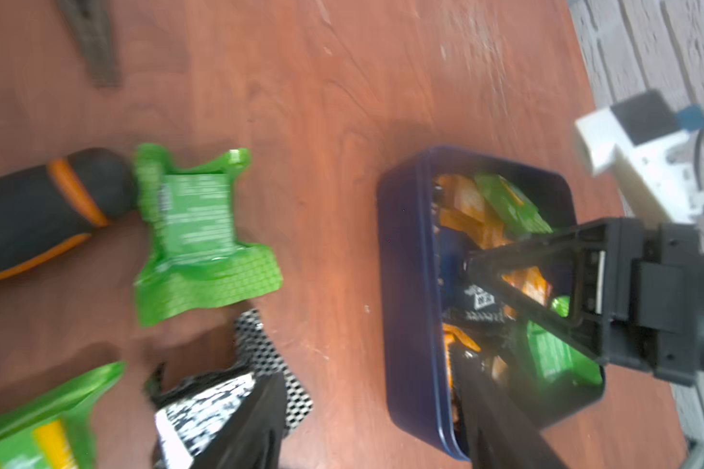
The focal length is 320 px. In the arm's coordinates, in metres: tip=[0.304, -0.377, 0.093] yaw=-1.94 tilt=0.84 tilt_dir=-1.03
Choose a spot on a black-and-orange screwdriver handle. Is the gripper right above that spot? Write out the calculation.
Black-and-orange screwdriver handle: pixel (13, 222)
Spot straight below the gripper: (258, 316)
Gap right in the picture ~ -0.110 m
Gap up in the picture ~ 0.050 m
Picture right, in the arm's axes = (cos(yaw), sin(yaw)) = (cos(-1.94), sin(-1.94)) = (-0.361, -0.933)
Picture up, in the arm's axes = (-sin(yaw), cos(yaw)) = (0.933, -0.361)
Move = gap right * picture right + gap up * picture up = -0.110 * (-0.361, -0.933) + 0.050 * (0.933, -0.361) = (0.086, 0.085) m
Goal = tip + move = (0.304, -0.377) + (0.086, 0.085) = (0.390, -0.292) m
Length of the move = sqrt(0.086**2 + 0.085**2) = 0.121 m
Lined up (within 0.02 m)? 0.121 >= 0.02, so no
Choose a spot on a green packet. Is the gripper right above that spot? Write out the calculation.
Green packet: pixel (203, 270)
Spot straight below the gripper: (258, 316)
Gap right in the picture ~ -0.034 m
Gap up in the picture ~ 0.028 m
Picture right, in the arm's axes = (cos(yaw), sin(yaw)) = (cos(-1.94), sin(-1.94)) = (-0.361, -0.933)
Picture up, in the arm's axes = (-sin(yaw), cos(yaw)) = (0.933, -0.361)
Move = gap right * picture right + gap up * picture up = -0.034 * (-0.361, -0.933) + 0.028 * (0.933, -0.361) = (0.038, 0.022) m
Goal = tip + move = (0.304, -0.377) + (0.038, 0.022) = (0.342, -0.355) m
Length of the move = sqrt(0.038**2 + 0.022**2) = 0.044 m
Lined up (within 0.02 m)? 0.044 >= 0.02, so no
